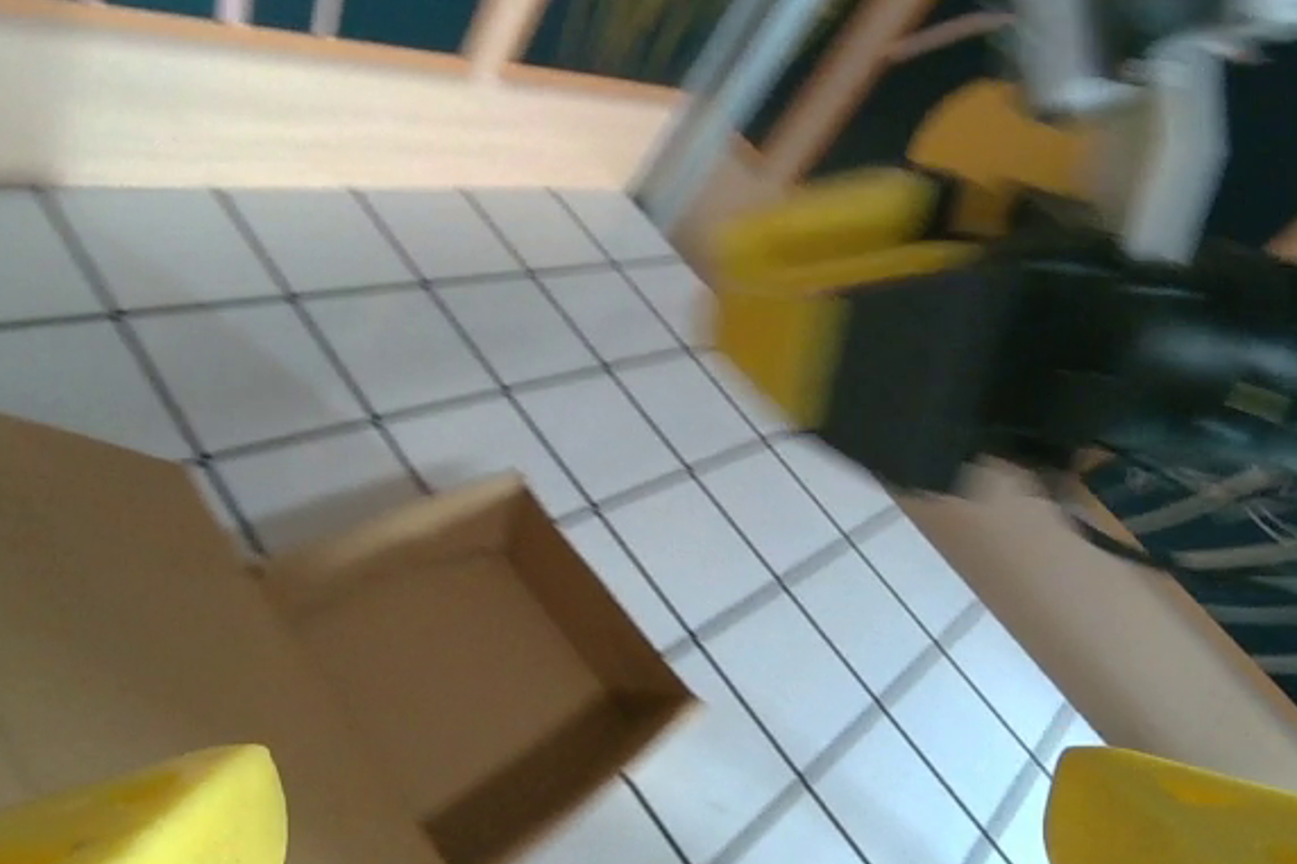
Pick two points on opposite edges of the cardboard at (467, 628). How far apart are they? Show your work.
Real size ≈ 15.6 cm
Opposite edges: (392, 515), (582, 800)
Size in pixels = √((582 − 392)² + (800 − 515)²) = 343 px
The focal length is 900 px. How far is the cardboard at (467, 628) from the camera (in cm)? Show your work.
Depth = focal length × real size / size in pixels = 900 × 15.6 / 343 = 40.9 cm
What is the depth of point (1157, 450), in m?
0.220
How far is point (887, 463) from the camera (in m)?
0.215
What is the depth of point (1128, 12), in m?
0.190
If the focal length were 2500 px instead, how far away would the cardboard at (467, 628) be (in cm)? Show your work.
Depth = focal length × real size / size in pixels = 2500 × 15.6 / 343 = 113.7 cm
